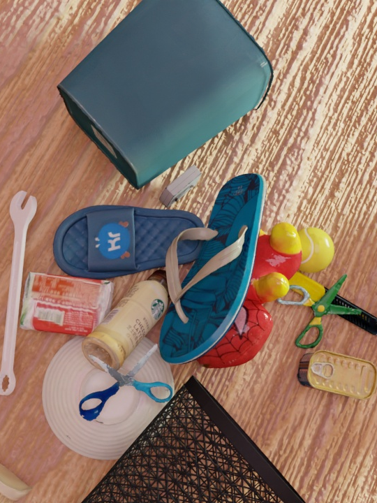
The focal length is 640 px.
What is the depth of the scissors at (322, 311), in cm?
91.7
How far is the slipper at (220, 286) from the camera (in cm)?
83.1
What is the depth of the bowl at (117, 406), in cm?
83.4
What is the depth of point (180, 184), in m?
0.893
